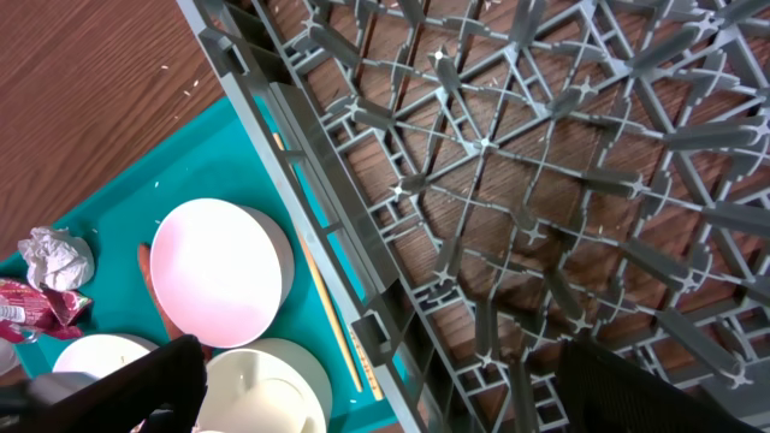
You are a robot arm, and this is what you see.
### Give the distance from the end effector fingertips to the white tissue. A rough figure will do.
Around 401 millimeters to the white tissue.

